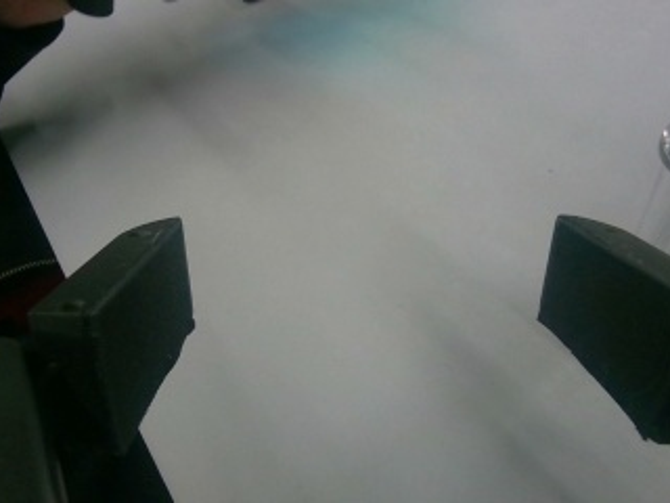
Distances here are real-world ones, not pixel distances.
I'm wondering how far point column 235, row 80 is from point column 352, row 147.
106 mm

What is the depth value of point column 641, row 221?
155 mm

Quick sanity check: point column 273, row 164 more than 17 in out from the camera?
no

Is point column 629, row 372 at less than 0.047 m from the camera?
no

